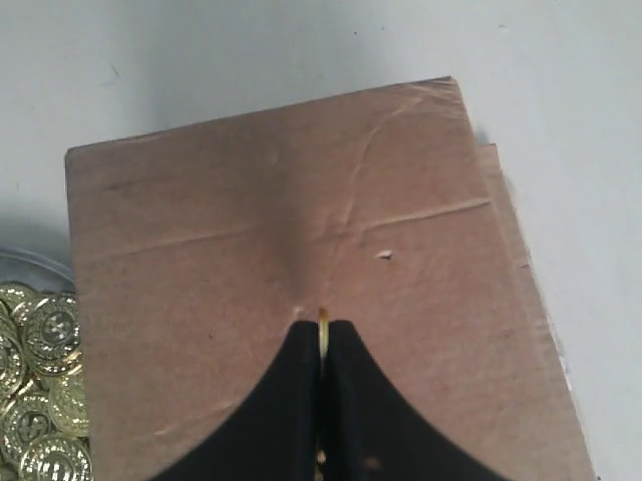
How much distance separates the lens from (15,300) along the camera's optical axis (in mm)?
248

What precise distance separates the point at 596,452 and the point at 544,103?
0.18 metres

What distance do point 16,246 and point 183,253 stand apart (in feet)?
0.51

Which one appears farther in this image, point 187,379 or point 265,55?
point 265,55

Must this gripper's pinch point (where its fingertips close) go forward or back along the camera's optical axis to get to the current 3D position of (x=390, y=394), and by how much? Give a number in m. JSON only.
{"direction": "back", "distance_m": 0.036}

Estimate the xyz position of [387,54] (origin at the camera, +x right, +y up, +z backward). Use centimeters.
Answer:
(4.0, 9.7, -28.9)

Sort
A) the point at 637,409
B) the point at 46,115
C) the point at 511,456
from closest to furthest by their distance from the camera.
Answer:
the point at 511,456
the point at 637,409
the point at 46,115

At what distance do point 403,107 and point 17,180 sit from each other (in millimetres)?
219

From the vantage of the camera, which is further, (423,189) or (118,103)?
(118,103)

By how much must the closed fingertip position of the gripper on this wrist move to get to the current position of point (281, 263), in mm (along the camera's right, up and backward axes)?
(-11, 19, -34)

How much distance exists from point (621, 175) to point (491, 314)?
6.83 inches

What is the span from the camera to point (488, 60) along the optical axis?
0.29 metres

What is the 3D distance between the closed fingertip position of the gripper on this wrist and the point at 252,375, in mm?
35

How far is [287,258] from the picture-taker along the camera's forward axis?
15.4cm

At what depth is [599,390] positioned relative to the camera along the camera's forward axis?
0.808 feet

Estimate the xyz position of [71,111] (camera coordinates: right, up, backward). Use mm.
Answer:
(-140, 61, -281)

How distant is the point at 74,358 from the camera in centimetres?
24.0

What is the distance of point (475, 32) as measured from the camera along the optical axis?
0.29 m

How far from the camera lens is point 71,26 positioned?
0.961 feet

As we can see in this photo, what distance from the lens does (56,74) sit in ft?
0.94

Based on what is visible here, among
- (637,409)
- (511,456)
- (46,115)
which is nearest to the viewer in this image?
(511,456)

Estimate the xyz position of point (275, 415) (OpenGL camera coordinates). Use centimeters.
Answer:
(-0.7, -3.0, -7.6)

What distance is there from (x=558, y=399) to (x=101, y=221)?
14.8cm

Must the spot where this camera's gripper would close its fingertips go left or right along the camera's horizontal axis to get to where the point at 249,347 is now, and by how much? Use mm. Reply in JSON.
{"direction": "left", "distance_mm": 20}

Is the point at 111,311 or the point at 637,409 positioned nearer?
the point at 111,311

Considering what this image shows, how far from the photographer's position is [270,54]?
28.9 centimetres

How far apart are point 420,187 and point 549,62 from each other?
18.1 centimetres
